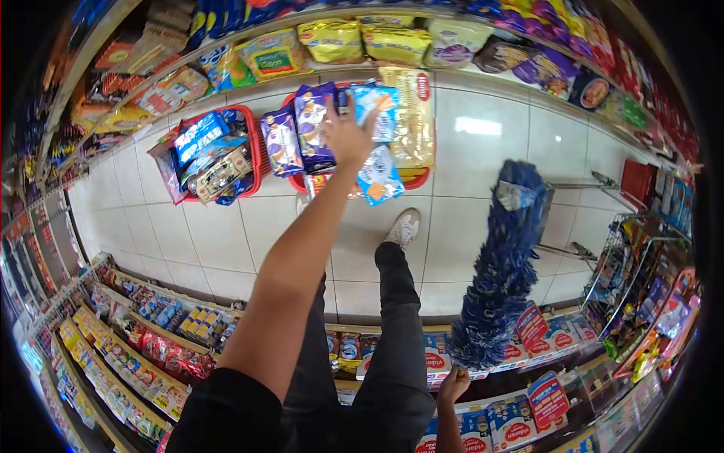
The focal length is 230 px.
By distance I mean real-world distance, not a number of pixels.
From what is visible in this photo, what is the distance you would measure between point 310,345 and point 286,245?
0.273 meters

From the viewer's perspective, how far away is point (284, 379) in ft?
0.565

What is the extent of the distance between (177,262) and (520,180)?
162.7 centimetres

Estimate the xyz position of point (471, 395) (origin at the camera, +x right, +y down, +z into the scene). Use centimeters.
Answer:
(69.4, 99.3, 97.5)

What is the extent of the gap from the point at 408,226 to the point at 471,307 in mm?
477

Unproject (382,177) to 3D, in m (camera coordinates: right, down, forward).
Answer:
(0.057, -0.100, 0.466)

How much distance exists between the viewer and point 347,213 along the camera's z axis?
2.964ft

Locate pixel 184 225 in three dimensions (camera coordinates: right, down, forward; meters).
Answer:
(-0.961, -0.007, 1.061)

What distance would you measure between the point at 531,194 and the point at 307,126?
17.91 inches

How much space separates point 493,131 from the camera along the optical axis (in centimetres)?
68.2

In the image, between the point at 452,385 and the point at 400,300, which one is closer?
the point at 452,385

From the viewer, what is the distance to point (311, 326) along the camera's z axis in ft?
1.468

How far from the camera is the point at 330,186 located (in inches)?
13.27

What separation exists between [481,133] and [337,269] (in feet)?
2.601

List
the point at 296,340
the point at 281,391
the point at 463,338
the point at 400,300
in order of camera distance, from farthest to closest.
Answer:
1. the point at 400,300
2. the point at 463,338
3. the point at 296,340
4. the point at 281,391

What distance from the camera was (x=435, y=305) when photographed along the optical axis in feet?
3.408

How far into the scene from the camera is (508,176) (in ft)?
0.999

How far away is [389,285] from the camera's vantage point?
0.684 metres

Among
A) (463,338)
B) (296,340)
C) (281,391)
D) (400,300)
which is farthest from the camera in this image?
(400,300)

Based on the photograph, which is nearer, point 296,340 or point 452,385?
point 296,340

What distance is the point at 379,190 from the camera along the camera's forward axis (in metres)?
0.480

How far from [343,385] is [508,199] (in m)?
0.904
